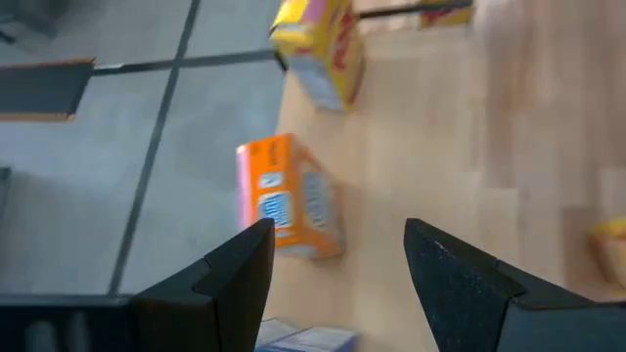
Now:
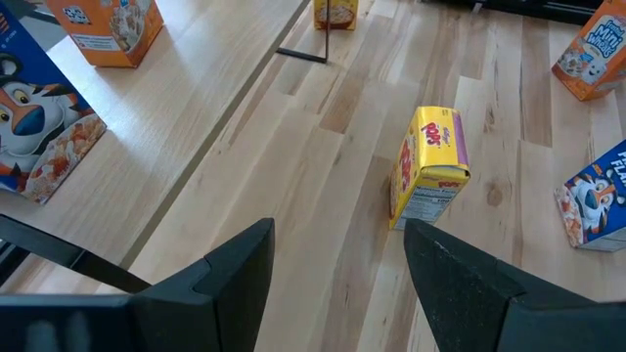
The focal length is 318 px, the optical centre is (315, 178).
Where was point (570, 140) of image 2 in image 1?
out of view
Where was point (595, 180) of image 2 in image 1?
out of view
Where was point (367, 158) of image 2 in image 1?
[554, 212]
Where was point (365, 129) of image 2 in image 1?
[537, 175]
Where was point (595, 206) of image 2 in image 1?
out of view
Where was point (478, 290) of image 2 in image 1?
on the gripper
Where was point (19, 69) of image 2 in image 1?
out of view
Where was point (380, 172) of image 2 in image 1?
[576, 226]
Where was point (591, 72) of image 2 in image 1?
out of view
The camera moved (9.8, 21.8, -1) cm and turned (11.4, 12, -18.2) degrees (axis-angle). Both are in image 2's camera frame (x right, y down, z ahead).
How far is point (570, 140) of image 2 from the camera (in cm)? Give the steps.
In image 1: out of view, so can't triangulate
Estimated depth ~ 42.4 cm
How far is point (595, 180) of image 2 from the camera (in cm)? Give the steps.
In image 1: out of view, so can't triangulate
Estimated depth ~ 32.1 cm
